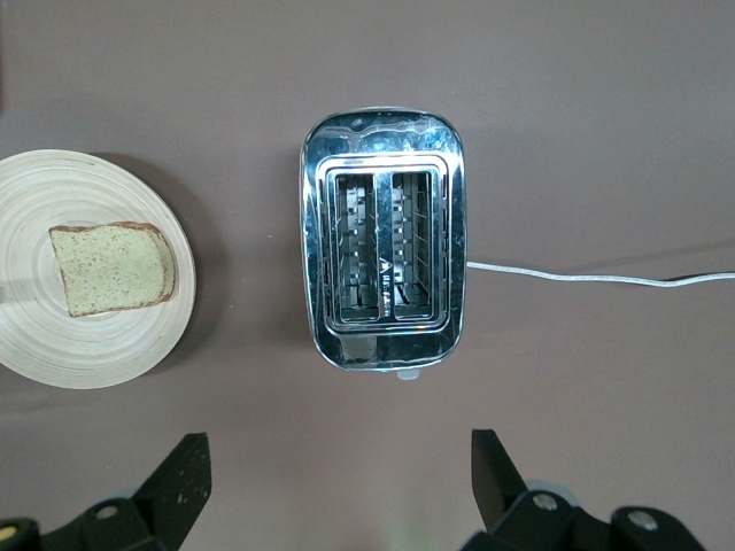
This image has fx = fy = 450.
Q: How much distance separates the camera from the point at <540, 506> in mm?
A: 102 mm
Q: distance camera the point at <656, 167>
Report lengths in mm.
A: 590 mm
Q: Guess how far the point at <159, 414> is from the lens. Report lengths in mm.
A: 630 mm
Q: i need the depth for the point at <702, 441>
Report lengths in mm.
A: 675 mm
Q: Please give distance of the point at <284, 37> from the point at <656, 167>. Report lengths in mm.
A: 513 mm
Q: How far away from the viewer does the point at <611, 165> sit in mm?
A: 587 mm
